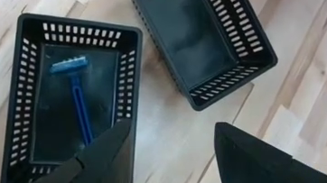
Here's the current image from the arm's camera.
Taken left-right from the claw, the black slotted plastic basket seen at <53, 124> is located 4 in left.
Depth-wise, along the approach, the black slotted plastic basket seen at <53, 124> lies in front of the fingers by 7 in.
